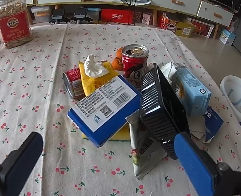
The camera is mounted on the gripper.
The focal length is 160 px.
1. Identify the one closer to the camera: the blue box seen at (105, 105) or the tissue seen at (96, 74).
the blue box
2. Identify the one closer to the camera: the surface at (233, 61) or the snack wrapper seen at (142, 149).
the snack wrapper seen at (142, 149)
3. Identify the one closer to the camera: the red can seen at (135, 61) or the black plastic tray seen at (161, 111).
the black plastic tray
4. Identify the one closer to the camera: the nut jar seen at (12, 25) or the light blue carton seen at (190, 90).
the light blue carton
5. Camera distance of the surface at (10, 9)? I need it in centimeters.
27.6 centimeters
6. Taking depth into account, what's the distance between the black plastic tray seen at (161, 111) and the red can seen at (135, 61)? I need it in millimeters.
124 millimeters
